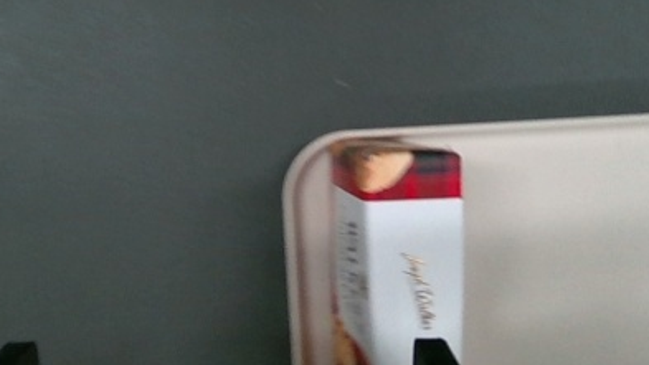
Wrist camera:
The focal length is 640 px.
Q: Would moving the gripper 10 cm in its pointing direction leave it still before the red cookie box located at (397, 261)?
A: No
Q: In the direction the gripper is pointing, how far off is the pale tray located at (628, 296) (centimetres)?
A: About 15.4 cm
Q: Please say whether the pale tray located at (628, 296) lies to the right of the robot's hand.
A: Yes
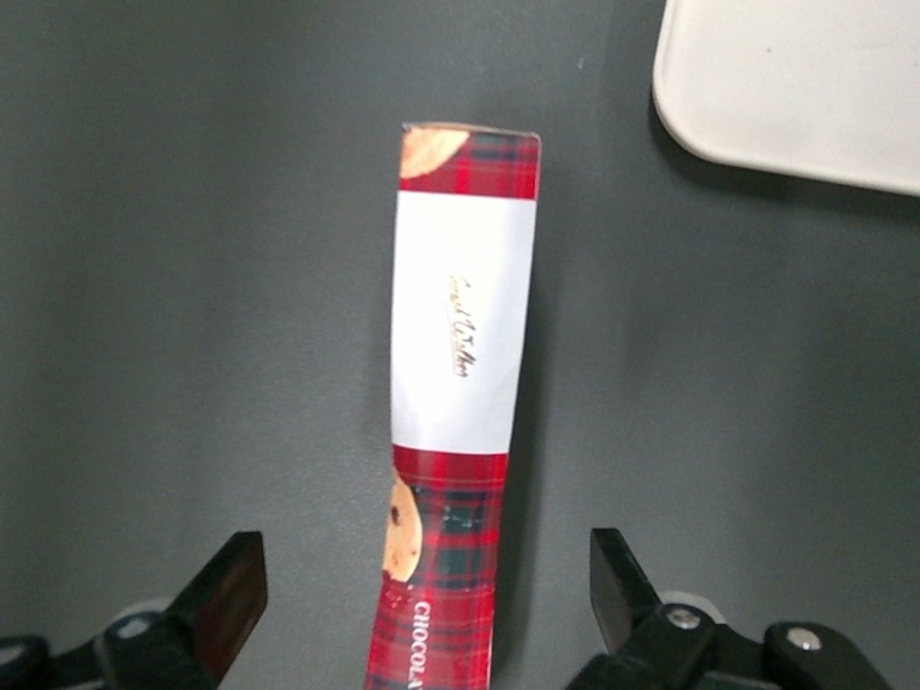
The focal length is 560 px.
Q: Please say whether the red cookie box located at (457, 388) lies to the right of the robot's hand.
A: Yes
